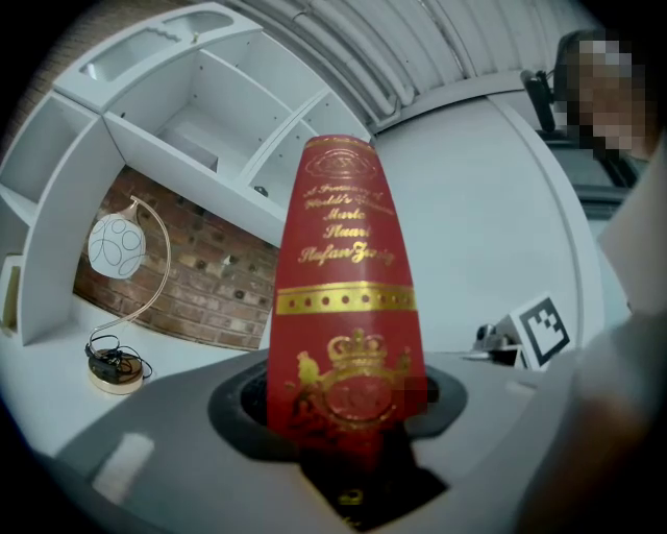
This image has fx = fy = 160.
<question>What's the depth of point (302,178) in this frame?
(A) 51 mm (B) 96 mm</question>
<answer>(B)</answer>
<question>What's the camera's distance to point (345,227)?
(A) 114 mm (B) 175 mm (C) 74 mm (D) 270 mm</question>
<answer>(C)</answer>
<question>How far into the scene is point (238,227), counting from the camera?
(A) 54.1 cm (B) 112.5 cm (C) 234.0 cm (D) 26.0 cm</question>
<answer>(A)</answer>
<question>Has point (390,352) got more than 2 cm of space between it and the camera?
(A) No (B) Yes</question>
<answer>(B)</answer>
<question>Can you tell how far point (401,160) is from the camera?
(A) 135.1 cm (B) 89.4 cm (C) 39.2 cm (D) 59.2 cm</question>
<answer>(B)</answer>
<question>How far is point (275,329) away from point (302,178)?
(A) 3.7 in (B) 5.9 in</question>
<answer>(A)</answer>
